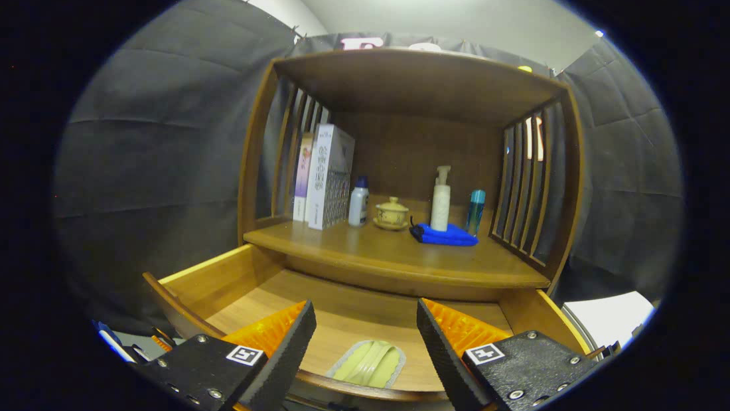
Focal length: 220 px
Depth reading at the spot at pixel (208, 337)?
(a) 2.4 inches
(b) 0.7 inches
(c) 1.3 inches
a
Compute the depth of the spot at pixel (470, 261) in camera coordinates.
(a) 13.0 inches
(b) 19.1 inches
a
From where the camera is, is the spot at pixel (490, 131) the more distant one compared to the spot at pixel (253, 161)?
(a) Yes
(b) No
a
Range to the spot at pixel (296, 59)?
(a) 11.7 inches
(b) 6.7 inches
a
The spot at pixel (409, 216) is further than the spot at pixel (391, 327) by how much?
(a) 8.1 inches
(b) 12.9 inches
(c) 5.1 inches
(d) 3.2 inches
b
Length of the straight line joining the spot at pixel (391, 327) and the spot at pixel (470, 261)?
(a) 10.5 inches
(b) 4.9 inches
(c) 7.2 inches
c
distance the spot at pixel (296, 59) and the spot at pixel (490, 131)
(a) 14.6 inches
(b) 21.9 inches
b
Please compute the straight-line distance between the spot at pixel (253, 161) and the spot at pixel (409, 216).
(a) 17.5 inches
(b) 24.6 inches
a
